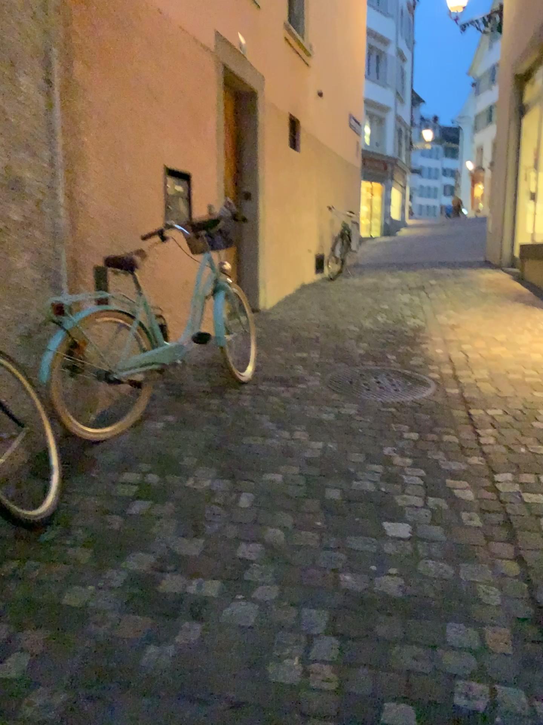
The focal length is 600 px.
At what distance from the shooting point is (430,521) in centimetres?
220

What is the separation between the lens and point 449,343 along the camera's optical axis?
4477 millimetres

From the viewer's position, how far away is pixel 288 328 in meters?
4.87

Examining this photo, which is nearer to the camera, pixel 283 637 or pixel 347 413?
pixel 283 637

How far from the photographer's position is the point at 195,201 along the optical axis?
4617 mm

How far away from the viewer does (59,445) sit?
2771 millimetres

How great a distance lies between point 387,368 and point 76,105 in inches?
93.6

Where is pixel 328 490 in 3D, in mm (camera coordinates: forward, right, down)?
(2406, 233, 545)

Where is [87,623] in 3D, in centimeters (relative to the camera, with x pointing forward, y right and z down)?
(170, -52, 76)

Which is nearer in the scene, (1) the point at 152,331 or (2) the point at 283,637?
(2) the point at 283,637

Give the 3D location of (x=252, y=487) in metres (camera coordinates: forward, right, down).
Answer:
(2.42, -0.08, 0.54)

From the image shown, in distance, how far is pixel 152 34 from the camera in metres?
3.75

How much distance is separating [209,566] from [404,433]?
4.47ft

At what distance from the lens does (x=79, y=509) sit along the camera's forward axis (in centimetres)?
226

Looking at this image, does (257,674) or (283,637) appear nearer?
(257,674)

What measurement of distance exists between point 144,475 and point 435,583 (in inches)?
49.2

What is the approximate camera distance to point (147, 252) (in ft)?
12.6

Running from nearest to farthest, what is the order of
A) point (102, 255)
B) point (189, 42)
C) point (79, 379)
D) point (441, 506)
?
point (441, 506) < point (79, 379) < point (102, 255) < point (189, 42)

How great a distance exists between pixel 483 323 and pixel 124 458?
3432 mm

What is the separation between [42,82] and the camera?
2.68 m

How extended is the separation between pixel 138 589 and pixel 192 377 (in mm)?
1937

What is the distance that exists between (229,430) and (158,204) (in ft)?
6.06

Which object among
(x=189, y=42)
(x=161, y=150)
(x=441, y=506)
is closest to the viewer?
(x=441, y=506)
